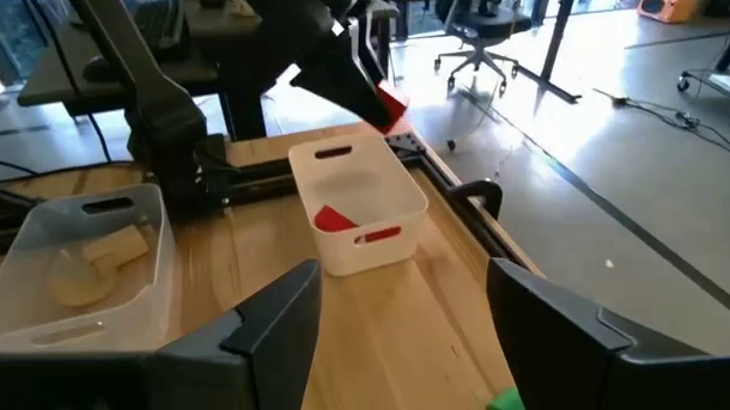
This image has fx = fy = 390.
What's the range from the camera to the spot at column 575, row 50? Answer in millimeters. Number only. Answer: 3590
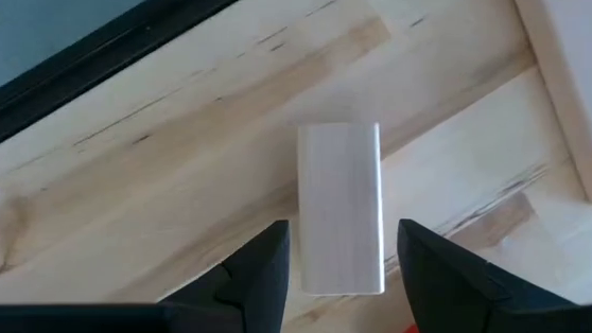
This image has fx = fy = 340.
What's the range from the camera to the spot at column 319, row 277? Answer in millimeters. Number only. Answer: 120
